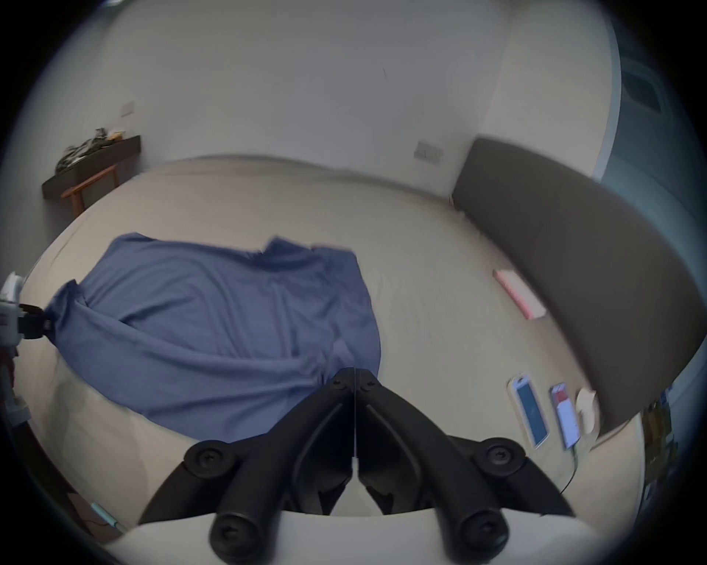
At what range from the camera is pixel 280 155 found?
3.416 ft

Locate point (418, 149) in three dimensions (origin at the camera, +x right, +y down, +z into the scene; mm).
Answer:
(394, -803, 1059)

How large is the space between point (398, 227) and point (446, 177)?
0.869 m

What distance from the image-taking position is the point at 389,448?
0.061 metres

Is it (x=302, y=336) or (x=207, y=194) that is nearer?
(x=302, y=336)

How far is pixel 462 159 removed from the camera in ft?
3.555

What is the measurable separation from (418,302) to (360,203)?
0.477 meters

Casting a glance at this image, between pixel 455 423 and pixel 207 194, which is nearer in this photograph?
pixel 455 423

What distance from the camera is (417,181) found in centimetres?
120.5

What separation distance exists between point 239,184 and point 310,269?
0.573 metres

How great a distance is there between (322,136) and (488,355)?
1249 millimetres

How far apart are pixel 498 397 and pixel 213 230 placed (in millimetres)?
705

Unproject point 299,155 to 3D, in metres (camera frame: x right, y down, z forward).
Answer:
(-0.310, -0.744, 1.057)

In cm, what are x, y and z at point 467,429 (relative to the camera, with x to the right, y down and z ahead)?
(16.8, 21.6, 23.0)

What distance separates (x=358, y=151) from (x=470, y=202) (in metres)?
0.712

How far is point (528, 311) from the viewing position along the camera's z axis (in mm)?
478

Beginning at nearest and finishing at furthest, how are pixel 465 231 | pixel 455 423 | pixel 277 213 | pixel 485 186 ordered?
1. pixel 455 423
2. pixel 277 213
3. pixel 465 231
4. pixel 485 186

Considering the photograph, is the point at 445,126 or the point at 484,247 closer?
the point at 484,247

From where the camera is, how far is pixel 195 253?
36.5 cm

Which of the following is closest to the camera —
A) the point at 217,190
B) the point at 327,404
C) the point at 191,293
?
the point at 327,404

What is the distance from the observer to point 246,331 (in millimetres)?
279

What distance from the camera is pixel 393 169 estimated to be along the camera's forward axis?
1.148 metres

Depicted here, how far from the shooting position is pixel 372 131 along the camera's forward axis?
38.83 inches
